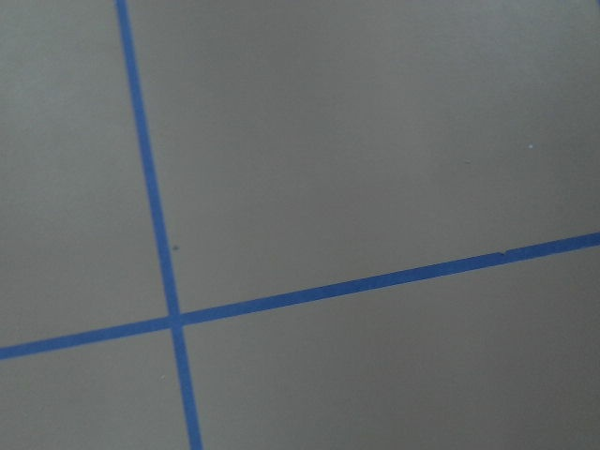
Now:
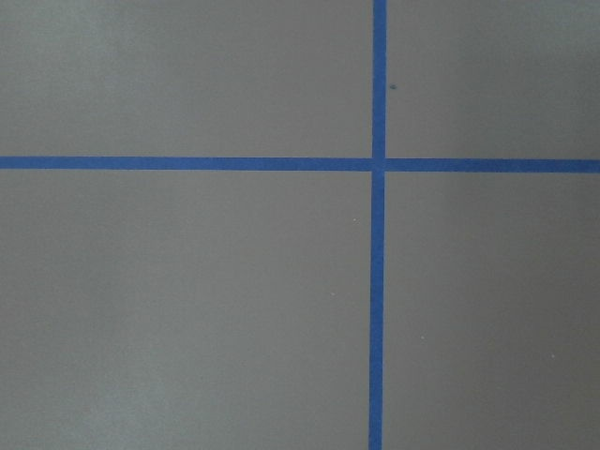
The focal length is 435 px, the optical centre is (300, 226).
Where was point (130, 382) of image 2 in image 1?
out of view
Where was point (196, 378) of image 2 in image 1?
out of view
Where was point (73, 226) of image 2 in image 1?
out of view
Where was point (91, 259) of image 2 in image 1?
out of view
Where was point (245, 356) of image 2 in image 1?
out of view
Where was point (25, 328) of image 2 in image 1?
out of view
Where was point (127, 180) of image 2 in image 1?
out of view
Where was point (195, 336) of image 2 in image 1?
out of view
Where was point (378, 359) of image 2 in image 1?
out of view
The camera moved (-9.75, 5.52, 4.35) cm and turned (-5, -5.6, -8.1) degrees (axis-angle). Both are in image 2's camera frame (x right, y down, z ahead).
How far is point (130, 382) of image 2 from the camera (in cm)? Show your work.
In image 1: out of view, so can't triangulate
Estimated depth ≈ 35.0 cm
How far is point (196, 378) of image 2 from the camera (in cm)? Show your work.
In image 1: out of view, so can't triangulate
Estimated depth ≈ 34.5 cm
